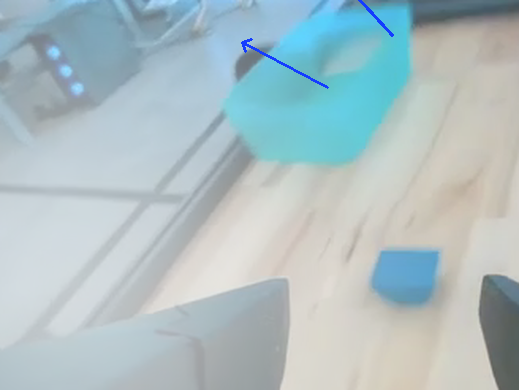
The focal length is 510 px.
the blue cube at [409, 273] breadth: 0.04 m.
